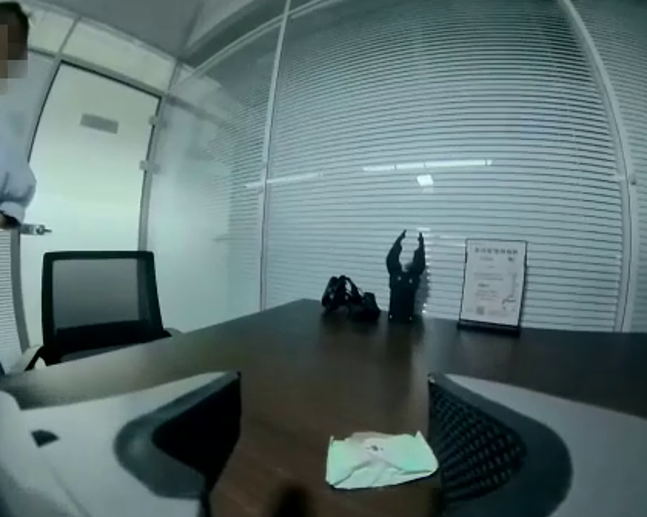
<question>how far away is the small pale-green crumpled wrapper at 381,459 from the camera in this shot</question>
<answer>15.0 cm.</answer>
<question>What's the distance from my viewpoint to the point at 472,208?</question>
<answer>60.7 cm.</answer>
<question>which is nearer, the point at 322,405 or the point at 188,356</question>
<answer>The point at 322,405.</answer>
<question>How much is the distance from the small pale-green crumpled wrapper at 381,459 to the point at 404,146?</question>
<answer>79.2 cm.</answer>
